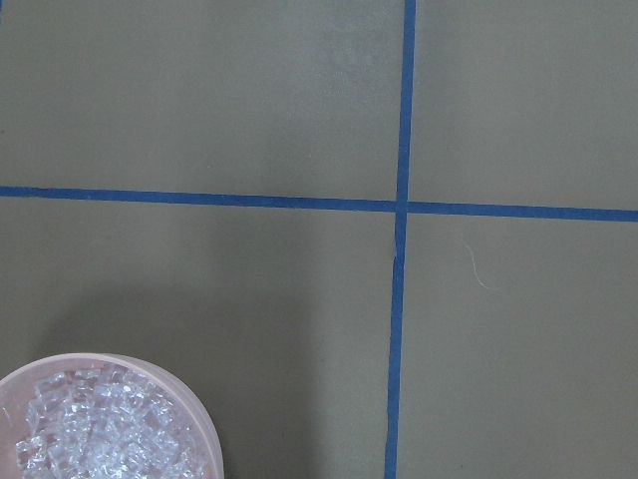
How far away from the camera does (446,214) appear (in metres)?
0.412

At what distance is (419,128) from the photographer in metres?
0.418

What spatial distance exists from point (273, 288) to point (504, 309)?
0.205 meters

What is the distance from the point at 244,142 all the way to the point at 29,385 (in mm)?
265

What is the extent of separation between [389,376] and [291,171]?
8.03 inches

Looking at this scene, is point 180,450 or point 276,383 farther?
point 276,383

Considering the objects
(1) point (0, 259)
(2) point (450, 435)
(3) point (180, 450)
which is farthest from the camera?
(1) point (0, 259)

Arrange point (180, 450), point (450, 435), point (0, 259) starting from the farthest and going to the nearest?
point (0, 259)
point (450, 435)
point (180, 450)

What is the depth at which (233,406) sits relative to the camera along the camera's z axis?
1.355ft

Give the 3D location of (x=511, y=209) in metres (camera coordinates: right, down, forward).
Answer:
(0.170, -0.026, 0.408)

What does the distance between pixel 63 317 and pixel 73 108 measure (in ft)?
0.653

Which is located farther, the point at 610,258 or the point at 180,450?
the point at 610,258

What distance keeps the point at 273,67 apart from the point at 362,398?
1.024ft

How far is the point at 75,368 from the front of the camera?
358mm

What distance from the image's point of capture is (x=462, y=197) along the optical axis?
0.412 metres

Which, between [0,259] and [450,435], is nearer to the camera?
[450,435]

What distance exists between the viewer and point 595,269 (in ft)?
1.314

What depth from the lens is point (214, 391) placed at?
415mm

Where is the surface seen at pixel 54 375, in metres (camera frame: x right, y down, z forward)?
(-0.208, 0.108, 0.359)

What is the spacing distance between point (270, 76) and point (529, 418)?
0.382 meters

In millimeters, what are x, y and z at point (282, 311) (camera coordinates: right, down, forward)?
(-34, 67, 416)

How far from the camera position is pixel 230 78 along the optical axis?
432 millimetres

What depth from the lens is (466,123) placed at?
0.415 m
